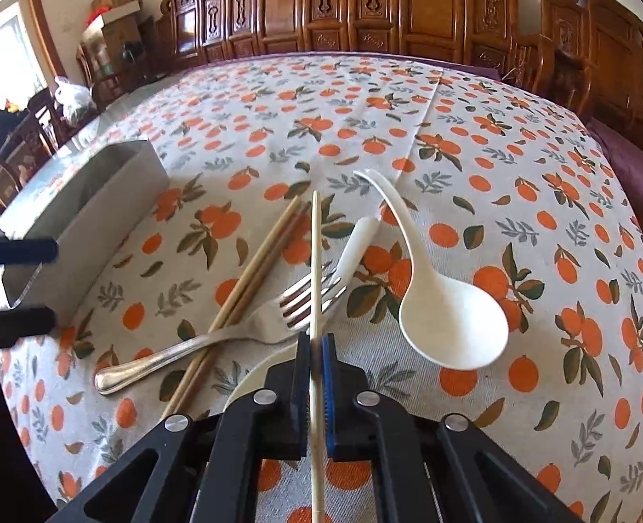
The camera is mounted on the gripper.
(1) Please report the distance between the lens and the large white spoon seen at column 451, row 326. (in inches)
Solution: 5.1 in
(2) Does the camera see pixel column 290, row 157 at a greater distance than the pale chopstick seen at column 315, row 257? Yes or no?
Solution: Yes
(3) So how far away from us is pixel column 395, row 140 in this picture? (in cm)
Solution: 25.4 cm
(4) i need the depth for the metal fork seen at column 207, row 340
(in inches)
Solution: 5.7 in
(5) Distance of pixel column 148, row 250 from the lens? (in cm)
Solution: 20.1 cm
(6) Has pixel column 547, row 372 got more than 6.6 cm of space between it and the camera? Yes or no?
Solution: Yes
